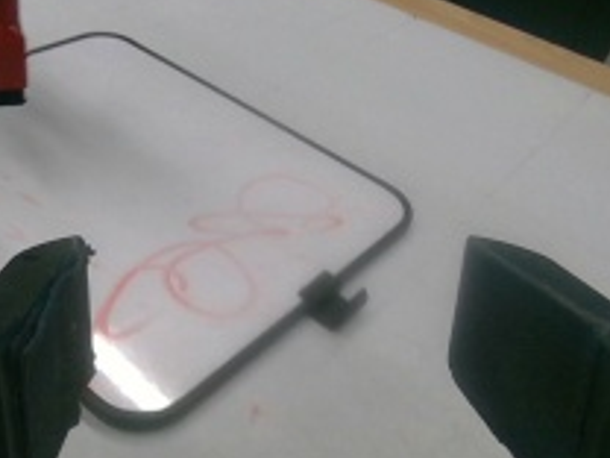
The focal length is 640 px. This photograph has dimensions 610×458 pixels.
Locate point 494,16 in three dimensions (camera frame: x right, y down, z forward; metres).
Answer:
(0.490, -0.560, 1.793)

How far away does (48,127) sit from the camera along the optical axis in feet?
0.88

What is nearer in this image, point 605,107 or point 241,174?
point 241,174

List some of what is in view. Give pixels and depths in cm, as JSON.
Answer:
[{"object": "board", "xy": [83, 162], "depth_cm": 25.6}, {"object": "red scribble", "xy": [233, 251], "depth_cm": 23.4}]

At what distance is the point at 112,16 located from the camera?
37.0 centimetres

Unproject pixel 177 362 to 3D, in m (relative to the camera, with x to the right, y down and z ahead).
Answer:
(-0.039, 0.041, 0.191)

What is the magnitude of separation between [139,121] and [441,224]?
0.460 feet

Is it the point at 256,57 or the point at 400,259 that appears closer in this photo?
the point at 400,259

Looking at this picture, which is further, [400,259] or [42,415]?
[400,259]

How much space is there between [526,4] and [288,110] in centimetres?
159.0

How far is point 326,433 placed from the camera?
0.19 meters

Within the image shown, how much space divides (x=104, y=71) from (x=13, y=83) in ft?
0.43

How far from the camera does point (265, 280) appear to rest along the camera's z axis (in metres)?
0.23

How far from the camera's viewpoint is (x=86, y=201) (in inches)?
9.41

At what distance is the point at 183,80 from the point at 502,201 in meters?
0.16

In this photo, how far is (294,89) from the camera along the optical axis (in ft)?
1.12

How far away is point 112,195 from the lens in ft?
0.80

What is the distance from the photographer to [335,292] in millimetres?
228
